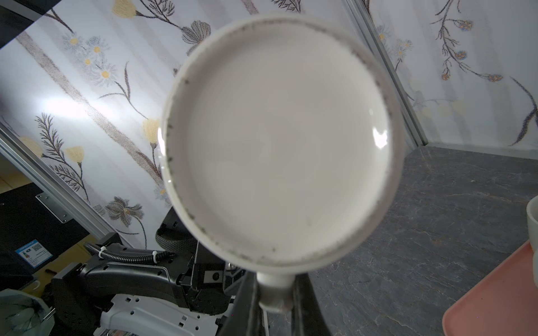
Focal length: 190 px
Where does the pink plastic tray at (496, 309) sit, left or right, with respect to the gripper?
Right.
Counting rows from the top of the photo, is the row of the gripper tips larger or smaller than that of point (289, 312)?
Smaller.
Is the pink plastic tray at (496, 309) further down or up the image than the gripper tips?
Down.
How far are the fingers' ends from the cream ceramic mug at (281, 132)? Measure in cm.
Approximately 6.9 cm.
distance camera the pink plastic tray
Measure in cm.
Approximately 27.6 cm.
